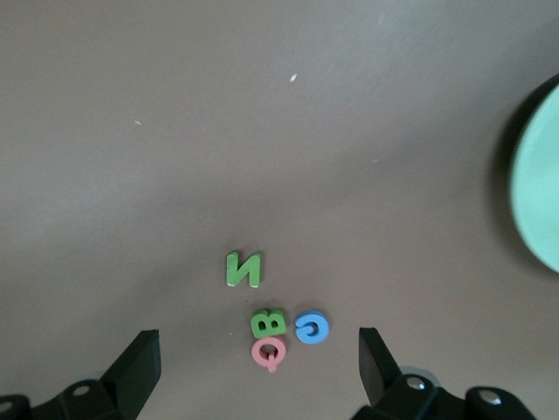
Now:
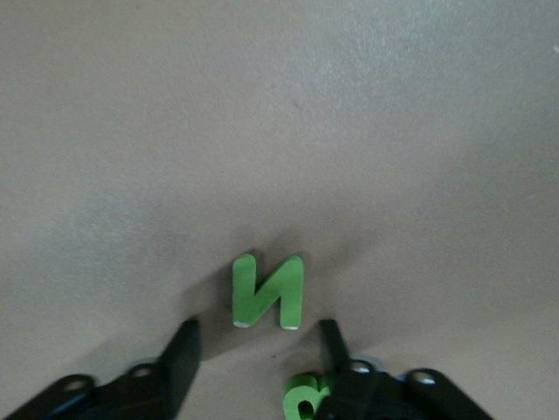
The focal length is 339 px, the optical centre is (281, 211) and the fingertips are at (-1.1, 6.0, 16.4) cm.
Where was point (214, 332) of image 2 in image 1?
[217, 288]
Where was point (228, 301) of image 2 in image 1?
[224, 273]
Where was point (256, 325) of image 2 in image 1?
[237, 285]
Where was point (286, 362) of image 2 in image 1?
[252, 303]
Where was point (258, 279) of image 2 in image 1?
[239, 263]
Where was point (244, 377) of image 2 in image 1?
[233, 310]
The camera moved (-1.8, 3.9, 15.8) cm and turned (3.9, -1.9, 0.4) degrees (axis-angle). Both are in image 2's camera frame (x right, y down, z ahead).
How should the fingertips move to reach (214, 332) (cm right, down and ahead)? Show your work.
Match in image 1: (217, 288)
Lens distortion: small
With the camera's turn undone = (217, 288) rotated by (-3.9, 1.9, -0.4) degrees = (228, 313)
Parallax in y = 313 - 332 = -19 px
Pixels from centre = 313 - 211 = 102 px
Depth = (focal length · move down - pixels from centre · move ahead) / parallax = (339 · 3.9 - 102 · 15.8) / (-19) = (1322.1 - 1611.6) / (-19) = -289.5 / (-19) = 15.2 cm
Right of the camera = (x - centre x) · depth / focal length = (214 - 281) · 15.2 / 339 = -3.0 cm
Down from the camera = (y - centre y) · depth / focal length = (332 - 211) · 15.2 / 339 = 5.4 cm
From the fingertips = (right, down, depth) - fingertips = (-3.0, 5.4, 15.2) - (-1.1, 6.0, 16.4) = (-1.9, -0.6, -1.2) cm
Between the fingers? yes
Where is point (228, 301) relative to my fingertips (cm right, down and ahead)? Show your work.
Match in image 1: (224, 273)
Lens distortion: small
With the camera's turn undone = (224, 273) rotated by (-3.9, 1.9, -0.4) degrees = (235, 297)
Parallax in x = 235 - 228 = 7 px, too small to triangulate
Depth ≈ 15.1 cm
Right of the camera = (x - centre x) · depth / focal length = (228 - 281) · 15.1 / 339 = -2.4 cm
Down from the camera = (y - centre y) · depth / focal length = (301 - 211) · 15.1 / 339 = 4.0 cm
From the fingertips = (right, down, depth) - fingertips = (-2.4, 4.0, 15.1) - (-1.1, 6.0, 16.4) = (-1.3, -2.0, -1.3) cm
Between the fingers? no
